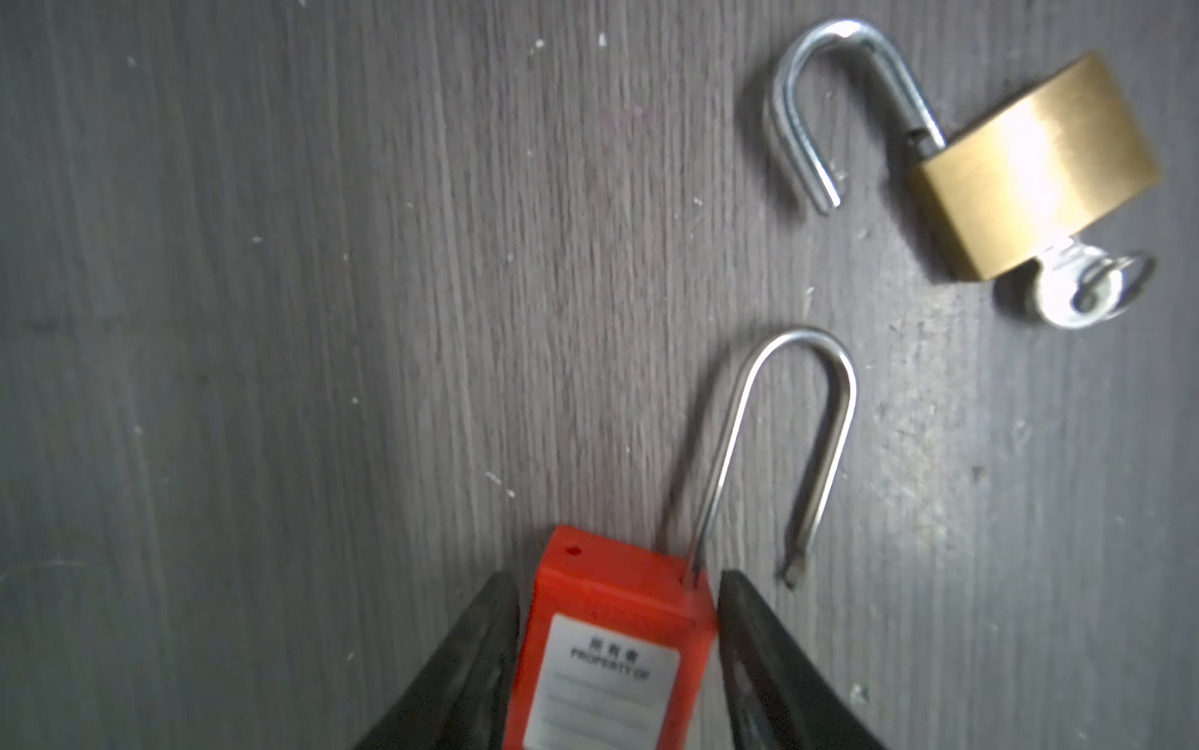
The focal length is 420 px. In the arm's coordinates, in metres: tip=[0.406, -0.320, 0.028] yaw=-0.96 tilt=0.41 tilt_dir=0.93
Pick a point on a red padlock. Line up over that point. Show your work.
Red padlock: at (622, 615)
Going straight down, the gripper lands at: (611, 600)
Gap right in the picture ≈ 0.004 m
Gap up in the picture ≈ 0.004 m
Picture right, in the arm's axes = (cos(yaw), sin(yaw)) = (cos(-0.96), sin(-0.96)) = (0.574, -0.819)
Picture up, in the arm's axes = (-sin(yaw), cos(yaw)) = (0.819, 0.574)
Move = gap right × picture right + gap up × picture up = 0.004 × (0.574, -0.819) + 0.004 × (0.819, 0.574) = (0.006, -0.001) m
New position = tip + move = (0.406, -0.320) + (0.006, -0.001) = (0.412, -0.321) m
Length of the move = √(0.006² + (-0.001)²) = 0.006 m
Lined up before moving (within 0.02 m)? 0.006 < 0.02, so yes
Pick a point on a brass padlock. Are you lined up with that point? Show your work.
Brass padlock: at (1043, 170)
Going straight down, the gripper lands at: (611, 600)
Gap right in the picture ≈ 0.083 m
Gap up in the picture ≈ 0.086 m
Picture right, in the arm's axes = (cos(yaw), sin(yaw)) = (cos(-0.96), sin(-0.96)) = (0.574, -0.819)
Picture up, in the arm's axes = (-sin(yaw), cos(yaw)) = (0.819, 0.574)
Move = gap right × picture right + gap up × picture up = 0.083 × (0.574, -0.819) + 0.086 × (0.819, 0.574) = (0.118, -0.019) m
New position = tip + move = (0.406, -0.320) + (0.118, -0.019) = (0.524, -0.339) m
Length of the move = √(0.118² + (-0.019)²) = 0.120 m
Lined up (within 0.02 m)? 0.120 ≥ 0.02, so no
